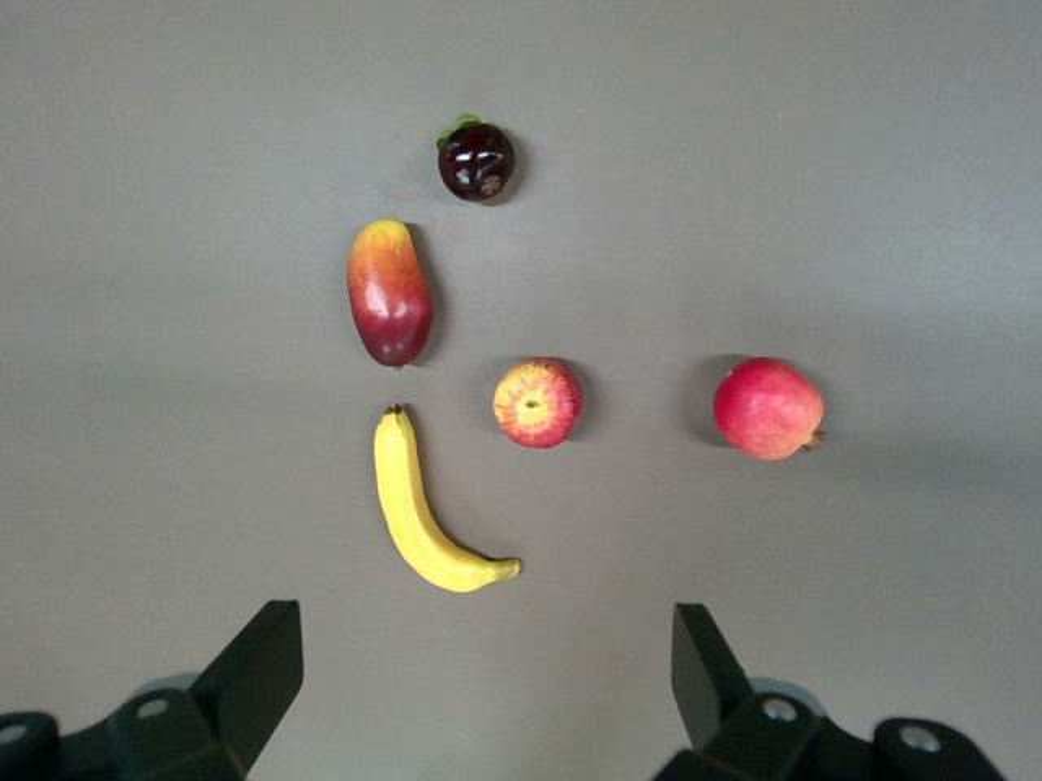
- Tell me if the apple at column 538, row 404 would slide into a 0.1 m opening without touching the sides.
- Yes
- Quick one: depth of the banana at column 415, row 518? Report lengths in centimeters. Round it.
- About 57 cm
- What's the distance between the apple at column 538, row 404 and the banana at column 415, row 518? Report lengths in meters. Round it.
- About 0.17 m
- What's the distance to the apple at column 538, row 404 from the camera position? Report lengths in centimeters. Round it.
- About 50 cm
